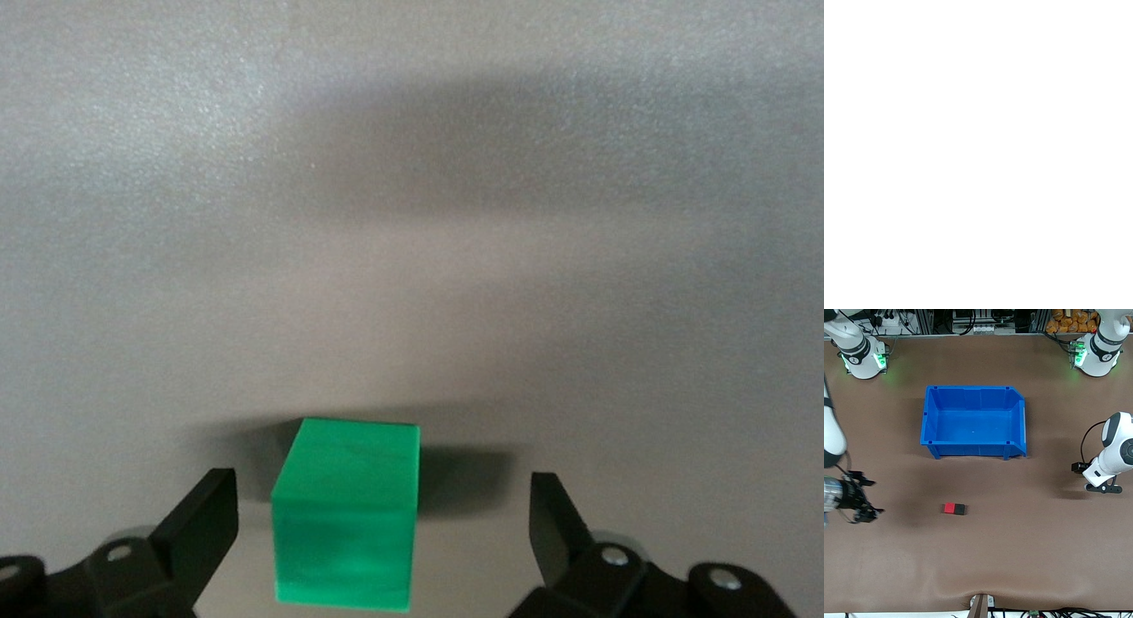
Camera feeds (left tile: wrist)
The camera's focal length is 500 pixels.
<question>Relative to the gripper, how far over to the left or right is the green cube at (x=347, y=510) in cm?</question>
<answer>0.5 cm to the left</answer>
